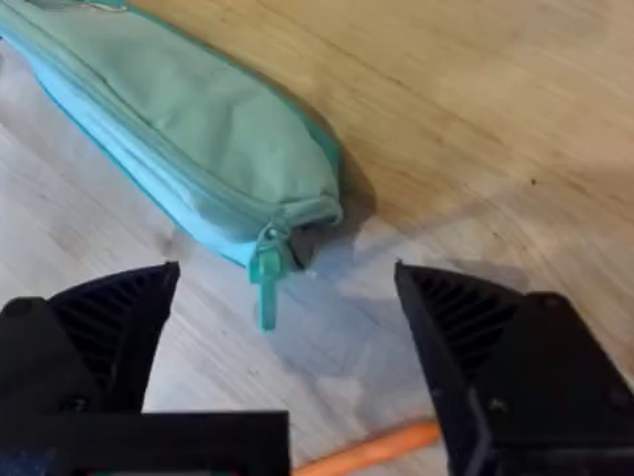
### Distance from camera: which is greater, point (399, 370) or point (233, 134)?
Point (399, 370)

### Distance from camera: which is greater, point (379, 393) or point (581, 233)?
Point (379, 393)

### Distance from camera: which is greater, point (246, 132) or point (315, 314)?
Point (315, 314)

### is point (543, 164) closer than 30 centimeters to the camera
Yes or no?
Yes

